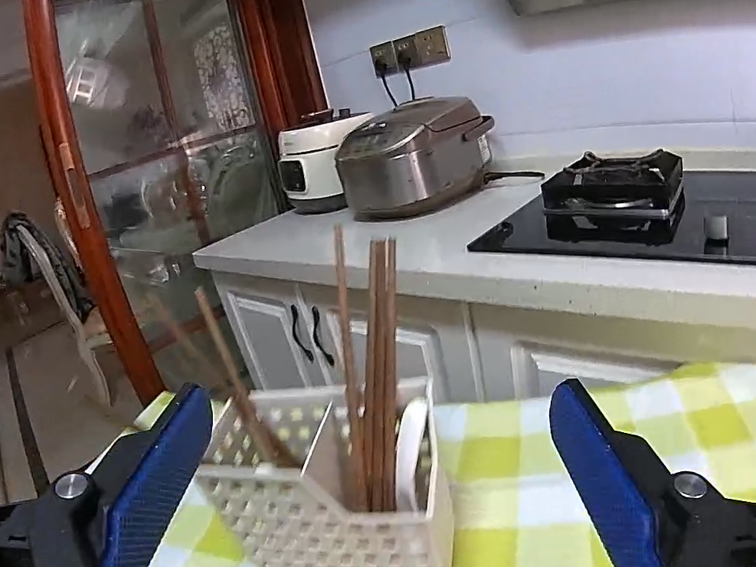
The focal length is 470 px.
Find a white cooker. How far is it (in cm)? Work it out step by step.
Pixel: (314, 166)
Edges: (298, 211), (330, 109)
Apparent span = sqrt((330 - 298)^2 + (211 - 109)^2) = 107 px
True span ≈ 28.0 cm
Distance = focal length * true span / apparent span = 470 * 28.0 / 107 = 123.0 cm
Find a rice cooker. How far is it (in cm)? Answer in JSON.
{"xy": [409, 160], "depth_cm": 88.6}
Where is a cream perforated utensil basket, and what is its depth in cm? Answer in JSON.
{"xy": [332, 509], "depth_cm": 24.0}
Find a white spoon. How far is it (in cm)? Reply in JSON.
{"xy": [414, 447], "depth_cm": 28.0}
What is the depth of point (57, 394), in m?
2.36
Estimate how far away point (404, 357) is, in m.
0.77
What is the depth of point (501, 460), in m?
0.40
